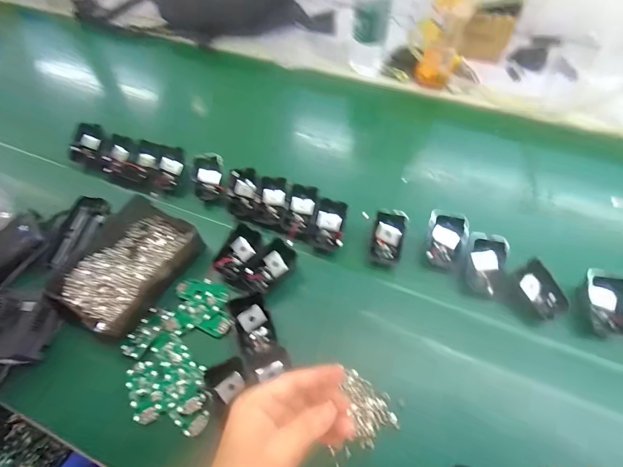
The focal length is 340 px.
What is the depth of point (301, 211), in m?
0.470
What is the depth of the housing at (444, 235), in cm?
44.8
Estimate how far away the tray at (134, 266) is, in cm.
44.1
